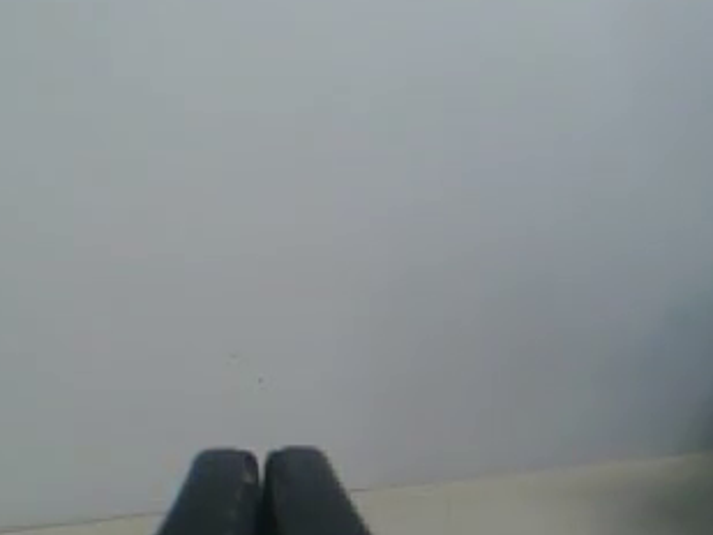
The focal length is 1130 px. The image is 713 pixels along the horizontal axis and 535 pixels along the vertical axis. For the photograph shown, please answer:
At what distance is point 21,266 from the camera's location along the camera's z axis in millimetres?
653

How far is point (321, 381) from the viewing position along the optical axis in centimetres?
72.0

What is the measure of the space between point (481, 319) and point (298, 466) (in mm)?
624

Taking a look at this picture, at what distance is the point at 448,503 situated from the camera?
0.732 meters

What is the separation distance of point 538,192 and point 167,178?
0.755 ft

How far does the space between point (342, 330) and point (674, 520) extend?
226mm

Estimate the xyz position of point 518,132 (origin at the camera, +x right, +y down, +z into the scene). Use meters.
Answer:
(0.098, -0.082, 0.700)

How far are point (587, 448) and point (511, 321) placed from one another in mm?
109

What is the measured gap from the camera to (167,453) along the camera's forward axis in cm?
71.0

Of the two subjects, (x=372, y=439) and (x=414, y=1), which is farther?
(x=372, y=439)

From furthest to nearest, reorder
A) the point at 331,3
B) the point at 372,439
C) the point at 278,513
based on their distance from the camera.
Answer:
the point at 372,439
the point at 331,3
the point at 278,513

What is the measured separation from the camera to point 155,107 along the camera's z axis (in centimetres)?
64.3

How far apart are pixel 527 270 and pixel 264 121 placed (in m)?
0.196

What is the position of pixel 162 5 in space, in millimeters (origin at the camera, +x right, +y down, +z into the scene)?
(-109, -147, 626)

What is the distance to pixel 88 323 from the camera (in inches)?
26.52

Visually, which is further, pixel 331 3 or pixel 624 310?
pixel 624 310

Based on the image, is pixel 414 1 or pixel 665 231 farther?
pixel 665 231

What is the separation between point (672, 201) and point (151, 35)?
0.343 metres

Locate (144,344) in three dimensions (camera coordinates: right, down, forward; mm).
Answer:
(-129, 47, 686)

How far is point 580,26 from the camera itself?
688 mm

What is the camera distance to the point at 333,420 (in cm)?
73.0

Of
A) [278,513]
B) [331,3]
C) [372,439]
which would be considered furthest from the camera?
[372,439]

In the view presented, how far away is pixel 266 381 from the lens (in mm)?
712
